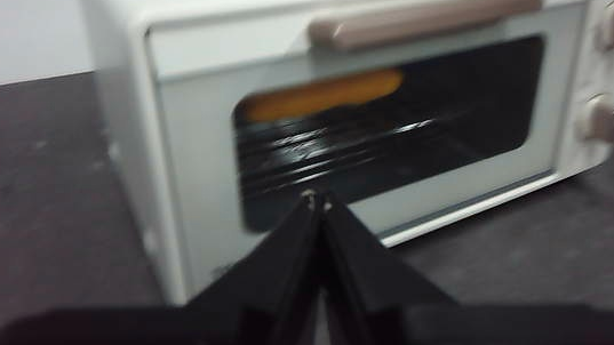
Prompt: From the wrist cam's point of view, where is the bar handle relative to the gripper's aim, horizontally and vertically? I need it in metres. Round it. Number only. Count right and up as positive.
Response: [0.05, 0.02]

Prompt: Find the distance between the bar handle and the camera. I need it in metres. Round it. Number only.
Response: 0.25

